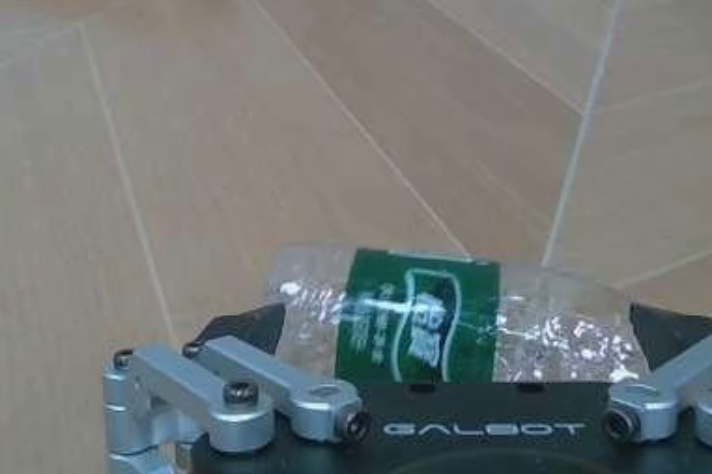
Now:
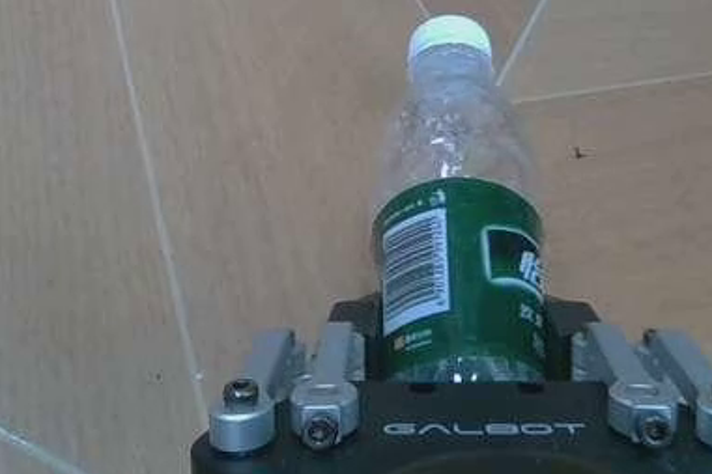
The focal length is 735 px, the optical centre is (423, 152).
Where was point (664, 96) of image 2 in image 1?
[702, 273]
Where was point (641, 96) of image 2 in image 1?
[680, 278]
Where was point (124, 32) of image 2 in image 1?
[172, 317]
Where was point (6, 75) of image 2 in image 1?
[67, 384]
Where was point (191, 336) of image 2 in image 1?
out of view
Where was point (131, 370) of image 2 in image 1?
out of view
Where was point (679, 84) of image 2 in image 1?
out of view
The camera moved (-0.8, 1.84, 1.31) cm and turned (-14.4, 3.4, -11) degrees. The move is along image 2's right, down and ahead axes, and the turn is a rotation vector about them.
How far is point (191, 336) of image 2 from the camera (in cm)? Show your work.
In image 1: out of view, so can't triangulate
Depth ≈ 22.7 cm
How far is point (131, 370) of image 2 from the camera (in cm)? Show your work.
In image 1: out of view, so can't triangulate
Depth ≈ 21.6 cm
